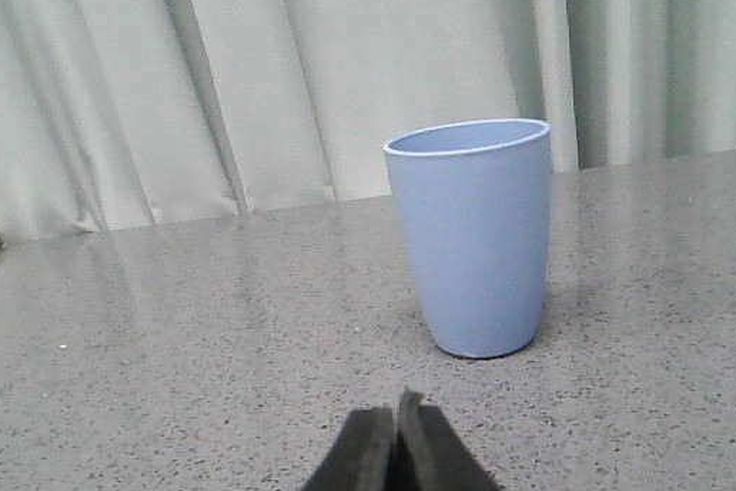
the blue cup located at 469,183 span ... 4.8 in
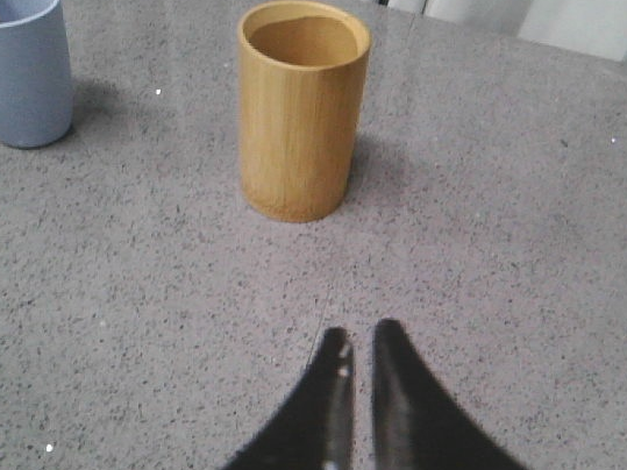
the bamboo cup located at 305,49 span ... 5.8 in
